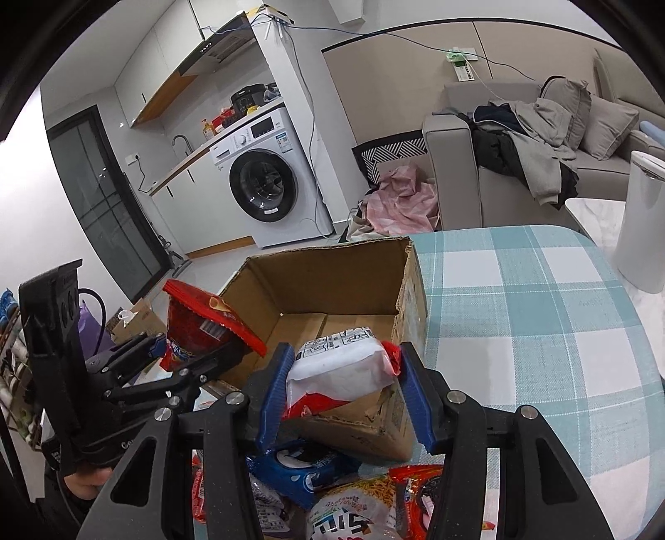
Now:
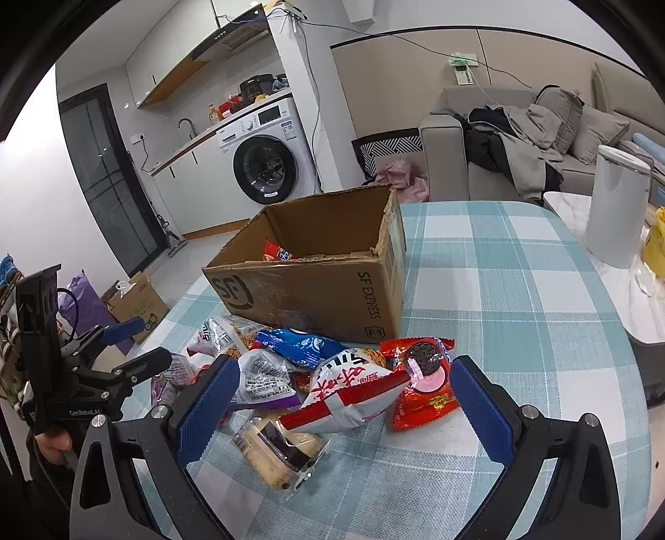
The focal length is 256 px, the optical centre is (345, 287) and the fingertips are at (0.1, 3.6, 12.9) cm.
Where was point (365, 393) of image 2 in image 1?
out of view
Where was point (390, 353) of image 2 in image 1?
[401, 480]
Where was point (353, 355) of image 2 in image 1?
[351, 516]
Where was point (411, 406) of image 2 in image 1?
out of view
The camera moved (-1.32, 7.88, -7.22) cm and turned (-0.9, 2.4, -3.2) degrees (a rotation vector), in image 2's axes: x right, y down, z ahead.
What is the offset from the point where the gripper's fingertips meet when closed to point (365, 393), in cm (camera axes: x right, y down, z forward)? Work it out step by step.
In image 1: out of view, so can't triangulate
Depth by eye ≈ 14.7 cm
Right of the camera ≈ 1.3 cm
Down from the camera ≈ 6.5 cm
Offset = (right, down, depth) - fingertips = (1.3, 6.5, 14.7) - (0.1, 3.6, 12.9) = (1.2, 2.9, 1.8) cm
Between the fingers? no
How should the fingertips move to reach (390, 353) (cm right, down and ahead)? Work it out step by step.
In image 1: (401, 480)
Lens distortion: too large to triangulate
Depth by eye ≈ 21.2 cm
Right of the camera ≈ 3.9 cm
Down from the camera ≈ 5.6 cm
Offset = (right, down, depth) - fingertips = (3.9, 5.6, 21.2) - (0.1, 3.6, 12.9) = (3.8, 2.0, 8.3) cm
Between the fingers? no
